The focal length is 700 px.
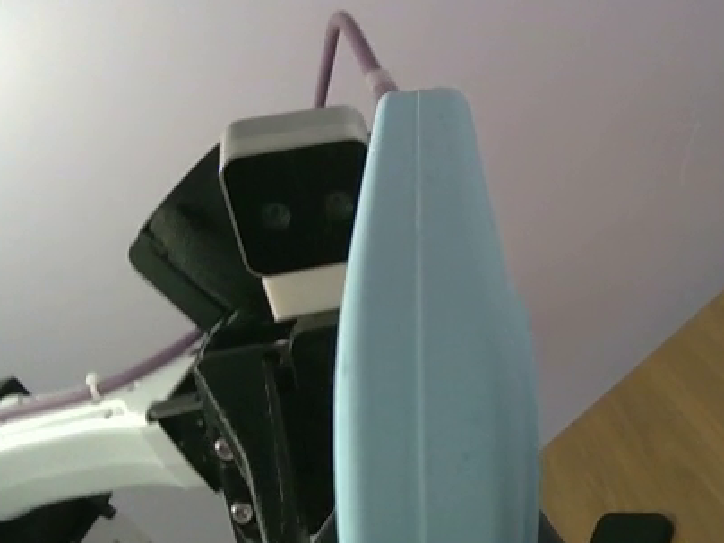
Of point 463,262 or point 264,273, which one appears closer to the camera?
point 463,262

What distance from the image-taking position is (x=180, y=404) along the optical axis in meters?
0.36

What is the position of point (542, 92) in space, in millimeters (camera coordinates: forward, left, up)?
(704, -184, 183)

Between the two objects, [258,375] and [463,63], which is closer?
[258,375]

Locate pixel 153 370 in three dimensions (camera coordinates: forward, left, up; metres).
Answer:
(0.410, 0.117, -0.056)

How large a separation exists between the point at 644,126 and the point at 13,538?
0.66 m

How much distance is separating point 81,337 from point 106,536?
1.060 feet

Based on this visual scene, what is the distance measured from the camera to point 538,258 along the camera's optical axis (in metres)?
0.76

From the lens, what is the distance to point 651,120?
71.1 cm

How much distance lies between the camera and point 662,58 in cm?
69.2

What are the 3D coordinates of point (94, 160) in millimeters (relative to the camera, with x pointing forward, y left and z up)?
(725, 264, 110)

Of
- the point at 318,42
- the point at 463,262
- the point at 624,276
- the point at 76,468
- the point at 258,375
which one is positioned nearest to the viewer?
the point at 463,262

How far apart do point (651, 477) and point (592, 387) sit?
0.680ft

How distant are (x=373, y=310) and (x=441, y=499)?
0.02 m

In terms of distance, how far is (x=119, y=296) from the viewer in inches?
30.22

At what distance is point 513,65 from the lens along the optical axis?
69.6 centimetres

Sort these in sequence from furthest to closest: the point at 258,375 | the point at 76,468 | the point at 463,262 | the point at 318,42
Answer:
the point at 318,42
the point at 76,468
the point at 258,375
the point at 463,262

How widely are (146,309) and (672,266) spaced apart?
0.58 m

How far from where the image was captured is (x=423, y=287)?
61 mm

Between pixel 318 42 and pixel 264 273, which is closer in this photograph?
pixel 264 273

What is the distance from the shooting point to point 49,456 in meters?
0.42

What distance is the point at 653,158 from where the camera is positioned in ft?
2.37

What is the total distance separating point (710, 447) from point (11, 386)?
54.8 centimetres
